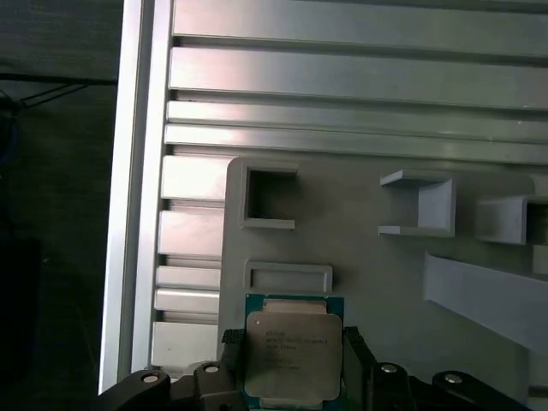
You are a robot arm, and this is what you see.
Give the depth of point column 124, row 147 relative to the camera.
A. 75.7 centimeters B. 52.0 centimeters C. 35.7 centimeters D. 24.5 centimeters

D

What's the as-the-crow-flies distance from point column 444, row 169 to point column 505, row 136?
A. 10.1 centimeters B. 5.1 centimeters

B

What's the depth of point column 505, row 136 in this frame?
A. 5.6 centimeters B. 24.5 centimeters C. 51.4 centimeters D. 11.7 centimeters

B

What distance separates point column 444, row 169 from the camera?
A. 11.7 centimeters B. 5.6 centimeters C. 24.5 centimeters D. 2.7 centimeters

C

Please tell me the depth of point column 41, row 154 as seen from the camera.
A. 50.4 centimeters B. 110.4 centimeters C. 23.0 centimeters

B

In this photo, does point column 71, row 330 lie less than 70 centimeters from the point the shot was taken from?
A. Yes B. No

B

